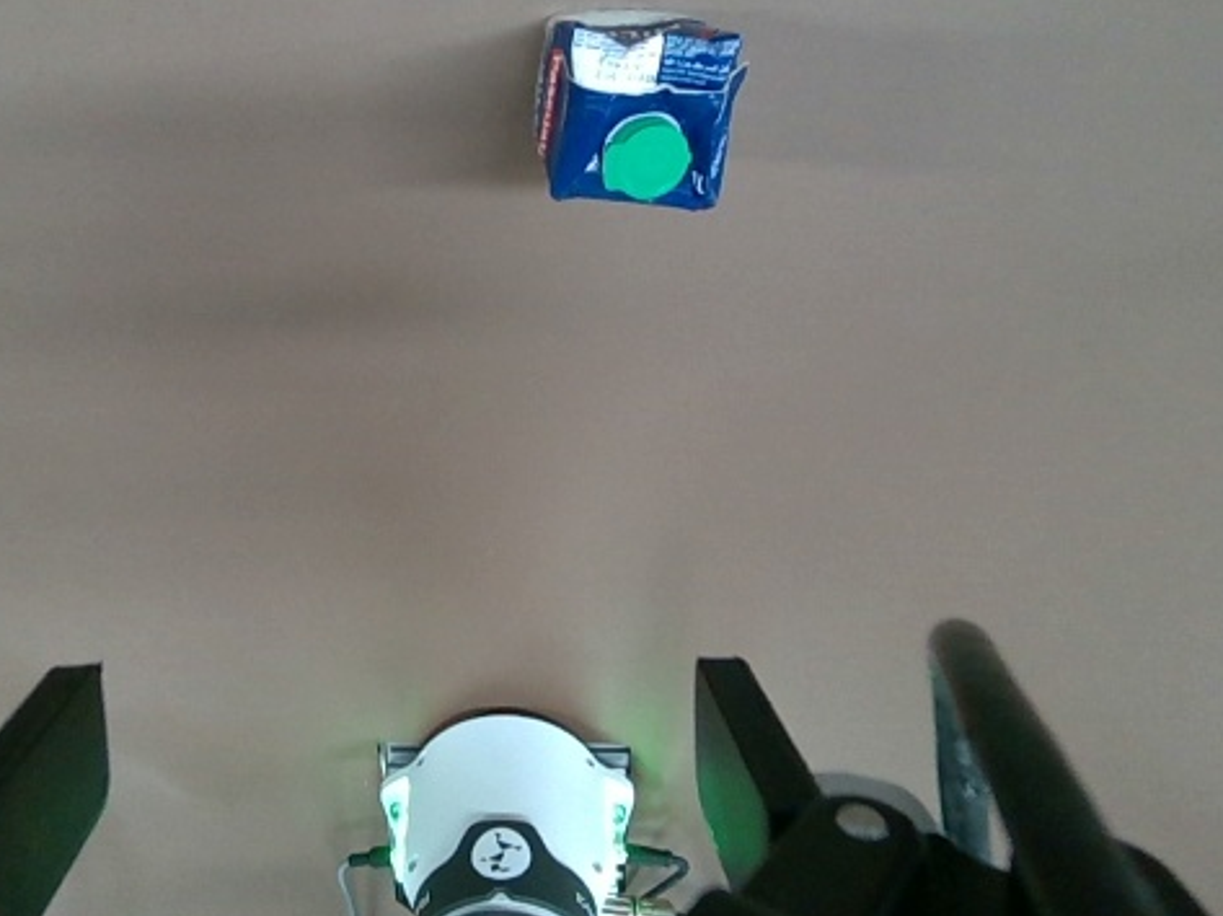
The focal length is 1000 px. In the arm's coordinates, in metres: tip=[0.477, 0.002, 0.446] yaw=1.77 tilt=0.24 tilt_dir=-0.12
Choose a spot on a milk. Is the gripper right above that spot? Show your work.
Milk: pixel (642, 115)
Where the gripper would land: (497, 151)
Gap right in the picture ≈ 0.061 m
Gap up in the picture ≈ 0.052 m
Picture right, in the arm's axes = (cos(yaw), sin(yaw)) = (cos(1.77), sin(1.77)) = (-0.198, 0.980)
Picture up, in the arm's axes = (-sin(yaw), cos(yaw)) = (-0.980, -0.198)
Move = gap right × picture right + gap up × picture up = 0.061 × (-0.198, 0.980) + 0.052 × (-0.980, -0.198) = (-0.063, 0.049) m
Target = tip + move = (0.477, 0.002) + (-0.063, 0.049) = (0.414, 0.051) m
Distance to move = √((-0.063)² + 0.049²) = 0.080 m
Lined up (within 0.02 m)? 0.080 ≥ 0.02, so no
